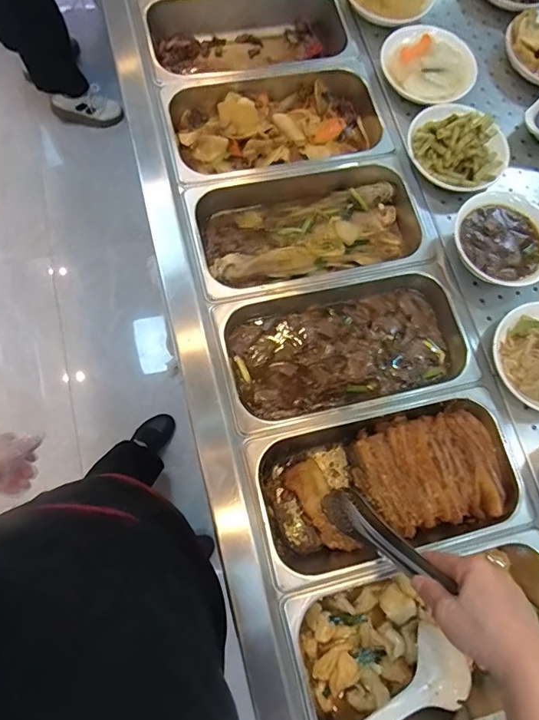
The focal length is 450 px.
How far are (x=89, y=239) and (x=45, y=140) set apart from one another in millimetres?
391

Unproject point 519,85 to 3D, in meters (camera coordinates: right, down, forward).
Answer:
(0.382, -0.419, 0.727)

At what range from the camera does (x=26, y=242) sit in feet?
5.05

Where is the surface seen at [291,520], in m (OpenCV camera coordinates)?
(0.027, 0.205, 0.561)

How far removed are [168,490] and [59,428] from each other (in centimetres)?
40.3

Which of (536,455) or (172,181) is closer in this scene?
(536,455)

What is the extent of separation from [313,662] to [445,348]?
42.3cm

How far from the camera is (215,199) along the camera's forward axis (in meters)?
0.62

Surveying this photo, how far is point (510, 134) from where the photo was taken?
0.70 m

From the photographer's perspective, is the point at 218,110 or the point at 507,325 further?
the point at 218,110

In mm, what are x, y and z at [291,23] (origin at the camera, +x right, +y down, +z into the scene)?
(36, -568, 787)

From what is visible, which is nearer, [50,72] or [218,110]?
[218,110]

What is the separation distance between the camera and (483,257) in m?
0.60

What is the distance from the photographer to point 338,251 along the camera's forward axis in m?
0.65

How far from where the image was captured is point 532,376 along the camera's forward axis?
1.834ft

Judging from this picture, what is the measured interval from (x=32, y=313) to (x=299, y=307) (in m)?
1.21

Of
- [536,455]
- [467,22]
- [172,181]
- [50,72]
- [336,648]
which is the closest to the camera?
[336,648]

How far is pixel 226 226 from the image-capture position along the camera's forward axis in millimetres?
655

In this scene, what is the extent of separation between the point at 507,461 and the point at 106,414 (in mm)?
1176

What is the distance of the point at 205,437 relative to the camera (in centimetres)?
51.2

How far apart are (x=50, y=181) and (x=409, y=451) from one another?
5.233ft

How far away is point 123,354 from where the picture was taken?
1.47 m

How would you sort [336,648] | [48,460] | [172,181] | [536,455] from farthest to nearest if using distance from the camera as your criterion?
[48,460] → [172,181] → [536,455] → [336,648]
